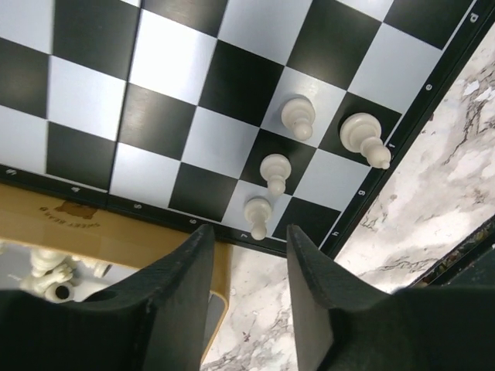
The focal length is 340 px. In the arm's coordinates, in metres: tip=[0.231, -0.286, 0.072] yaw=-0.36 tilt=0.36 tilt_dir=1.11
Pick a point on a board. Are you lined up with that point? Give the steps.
Board: at (116, 97)
Going straight down, the gripper lands at: (249, 188)
Offset right in the picture: about -0.060 m
Offset up in the picture: about 0.051 m
Picture right, in the arm's axes = (cos(yaw), sin(yaw)) = (cos(-0.36), sin(-0.36)) = (0.936, -0.352)
Picture up, in the arm's axes = (-sin(yaw), cos(yaw)) = (0.352, 0.936)
Move = offset right * picture right + offset up * picture up = -0.060 * (0.936, -0.352) + 0.051 * (0.352, 0.936) = (-0.038, 0.069) m
Goal = tip + move = (0.231, -0.286) + (-0.038, 0.069) = (0.193, -0.217) m
Length of the move = sqrt((-0.038)^2 + 0.069^2) = 0.079 m
Lined up (within 0.02 m)? 0.079 >= 0.02, so no
